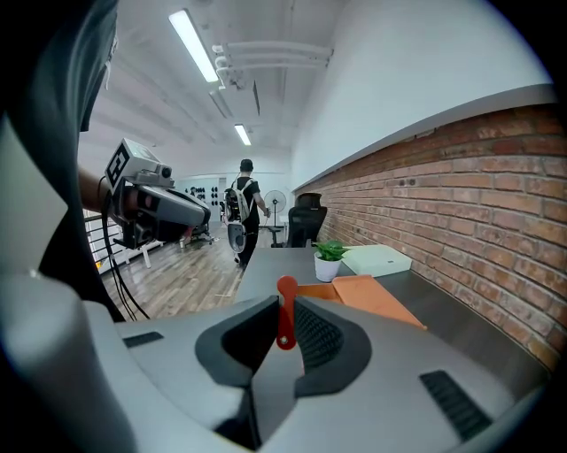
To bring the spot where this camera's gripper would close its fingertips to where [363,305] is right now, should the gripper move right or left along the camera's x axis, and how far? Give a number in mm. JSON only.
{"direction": "right", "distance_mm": 203}

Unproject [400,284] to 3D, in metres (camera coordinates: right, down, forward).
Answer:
(0.487, 0.235, 0.434)

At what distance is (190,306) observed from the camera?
1.16 metres

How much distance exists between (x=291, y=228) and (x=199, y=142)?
5.23m

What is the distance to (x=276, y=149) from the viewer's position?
434.8 centimetres

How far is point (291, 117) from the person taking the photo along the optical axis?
103.81 inches

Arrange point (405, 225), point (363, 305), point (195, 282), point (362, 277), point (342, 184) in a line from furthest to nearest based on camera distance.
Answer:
point (195, 282), point (342, 184), point (405, 225), point (362, 277), point (363, 305)

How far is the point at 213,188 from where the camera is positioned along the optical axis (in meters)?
4.55

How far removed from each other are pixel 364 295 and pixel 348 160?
42.29 inches

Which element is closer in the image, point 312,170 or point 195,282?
point 195,282

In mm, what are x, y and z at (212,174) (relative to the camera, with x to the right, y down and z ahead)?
(-2664, -2000, 4402)

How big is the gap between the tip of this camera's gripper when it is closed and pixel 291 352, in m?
0.25

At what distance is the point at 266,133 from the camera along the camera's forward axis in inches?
136.07

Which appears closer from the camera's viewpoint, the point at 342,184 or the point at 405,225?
the point at 405,225

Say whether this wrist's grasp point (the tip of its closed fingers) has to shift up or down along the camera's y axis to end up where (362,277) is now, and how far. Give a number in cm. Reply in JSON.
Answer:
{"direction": "down", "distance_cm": 10.5}

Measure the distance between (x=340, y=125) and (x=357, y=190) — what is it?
615 millimetres

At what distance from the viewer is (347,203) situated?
1217 mm

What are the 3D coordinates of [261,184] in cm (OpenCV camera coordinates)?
(-79.6, -157.1, 457.1)

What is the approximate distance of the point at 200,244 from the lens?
3.19 m

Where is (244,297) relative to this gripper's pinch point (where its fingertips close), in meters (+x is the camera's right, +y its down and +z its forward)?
(-0.125, 0.175, 0.296)

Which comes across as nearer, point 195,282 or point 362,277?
point 362,277

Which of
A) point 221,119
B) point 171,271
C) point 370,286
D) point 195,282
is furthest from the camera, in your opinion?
point 221,119

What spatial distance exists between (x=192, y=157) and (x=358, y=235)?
5799 millimetres

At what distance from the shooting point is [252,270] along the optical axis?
0.59 m

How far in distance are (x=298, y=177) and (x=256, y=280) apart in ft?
10.21

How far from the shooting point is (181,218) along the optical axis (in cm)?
14.6

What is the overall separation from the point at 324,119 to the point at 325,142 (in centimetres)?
29.6
